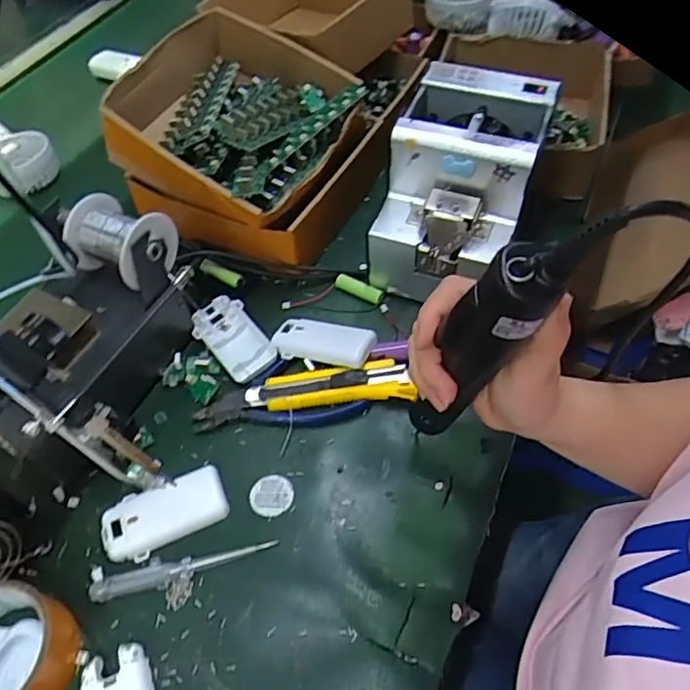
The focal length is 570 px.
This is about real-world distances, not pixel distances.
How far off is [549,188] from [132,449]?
505mm

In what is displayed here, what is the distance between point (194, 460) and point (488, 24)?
2.194 ft

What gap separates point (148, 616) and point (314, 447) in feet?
0.565

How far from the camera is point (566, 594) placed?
0.469 meters

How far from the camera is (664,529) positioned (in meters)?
0.327

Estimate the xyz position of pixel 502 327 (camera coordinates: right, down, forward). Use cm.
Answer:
(7.9, -0.9, 28.5)

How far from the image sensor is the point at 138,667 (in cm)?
37.7

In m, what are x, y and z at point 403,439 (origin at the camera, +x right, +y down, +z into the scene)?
(0.049, 0.079, 0.475)

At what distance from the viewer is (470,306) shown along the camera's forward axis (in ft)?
0.970

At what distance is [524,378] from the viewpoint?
32.8 cm

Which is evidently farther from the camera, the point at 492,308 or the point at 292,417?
the point at 292,417

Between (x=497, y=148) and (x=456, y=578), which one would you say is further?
(x=497, y=148)

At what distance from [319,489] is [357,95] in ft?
1.272

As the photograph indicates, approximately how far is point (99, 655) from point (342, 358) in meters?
0.285

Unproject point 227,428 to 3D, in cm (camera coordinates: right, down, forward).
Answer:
(-10.1, 7.2, 48.8)

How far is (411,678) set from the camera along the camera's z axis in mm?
375

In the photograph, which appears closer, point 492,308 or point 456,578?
point 492,308

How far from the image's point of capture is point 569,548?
1.679 feet

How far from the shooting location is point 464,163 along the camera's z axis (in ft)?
1.572

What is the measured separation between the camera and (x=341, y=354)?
19.89 inches

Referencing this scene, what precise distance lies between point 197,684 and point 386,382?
26.3 cm

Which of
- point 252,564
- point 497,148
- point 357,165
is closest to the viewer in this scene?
point 252,564

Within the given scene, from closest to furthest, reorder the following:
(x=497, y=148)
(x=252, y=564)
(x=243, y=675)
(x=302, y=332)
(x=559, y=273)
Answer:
(x=559, y=273) → (x=243, y=675) → (x=252, y=564) → (x=497, y=148) → (x=302, y=332)
